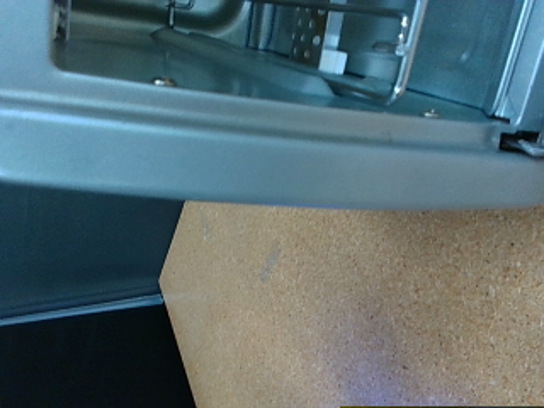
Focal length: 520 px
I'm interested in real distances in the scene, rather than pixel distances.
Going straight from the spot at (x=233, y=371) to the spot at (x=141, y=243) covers twenty-four centimetres.
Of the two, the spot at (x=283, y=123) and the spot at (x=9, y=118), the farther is the spot at (x=283, y=123).
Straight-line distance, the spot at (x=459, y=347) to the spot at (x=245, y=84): twenty-two centimetres.
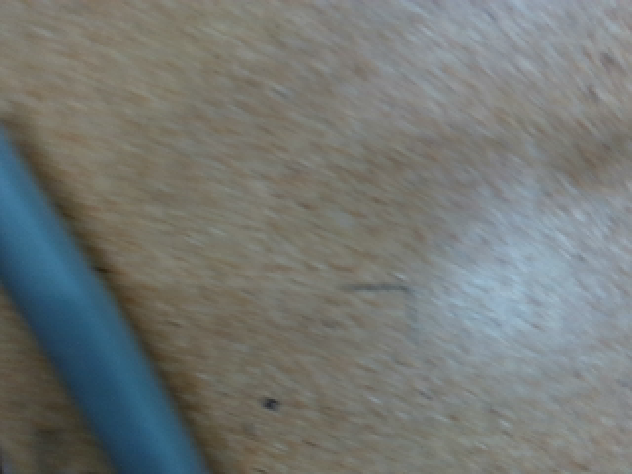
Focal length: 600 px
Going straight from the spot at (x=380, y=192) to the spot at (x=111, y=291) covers eight centimetres.
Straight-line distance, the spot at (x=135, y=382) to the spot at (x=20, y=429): six centimetres.
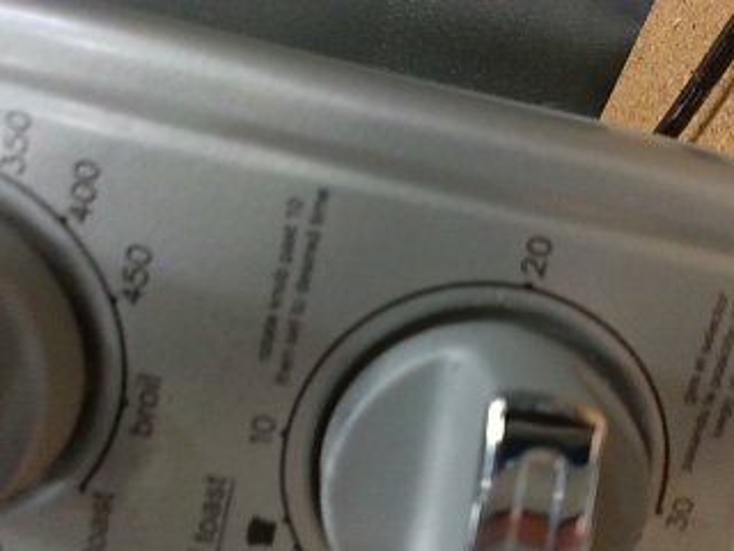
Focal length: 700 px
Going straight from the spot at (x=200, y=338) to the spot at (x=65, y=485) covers two centimetres.
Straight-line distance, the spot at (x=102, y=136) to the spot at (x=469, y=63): twenty-seven centimetres.
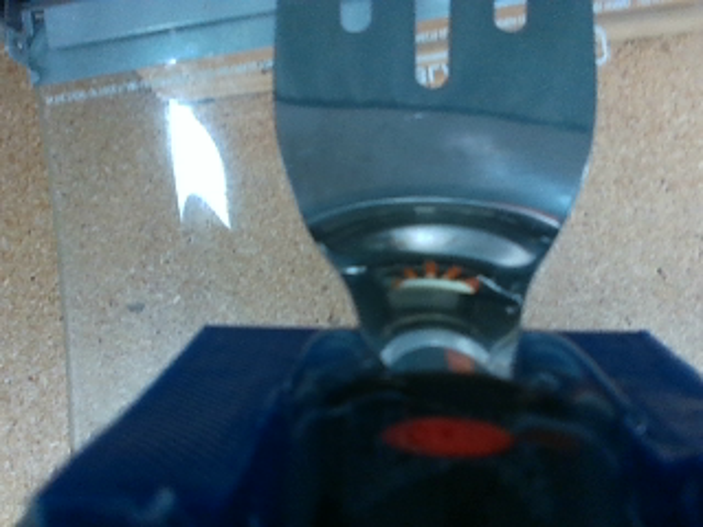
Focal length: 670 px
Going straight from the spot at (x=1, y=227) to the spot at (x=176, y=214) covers seven centimetres.
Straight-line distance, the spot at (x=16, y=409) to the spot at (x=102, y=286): six centimetres.
